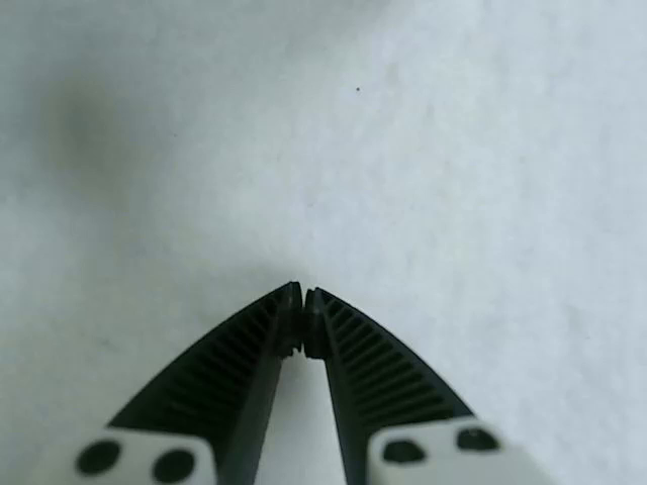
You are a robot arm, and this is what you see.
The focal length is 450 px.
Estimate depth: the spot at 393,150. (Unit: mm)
145 millimetres
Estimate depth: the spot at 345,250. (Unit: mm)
144 millimetres
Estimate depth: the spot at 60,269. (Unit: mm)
147 millimetres
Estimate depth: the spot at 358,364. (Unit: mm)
102 millimetres
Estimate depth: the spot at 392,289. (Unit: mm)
142 millimetres
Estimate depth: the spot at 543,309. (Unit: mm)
139 millimetres
